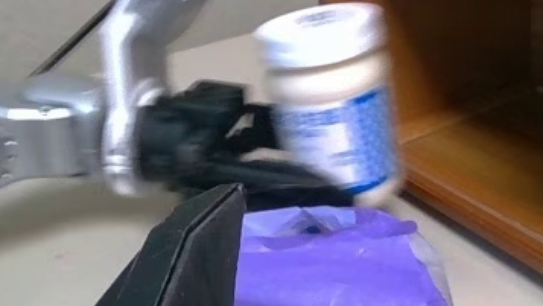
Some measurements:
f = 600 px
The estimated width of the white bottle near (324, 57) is 54 mm.
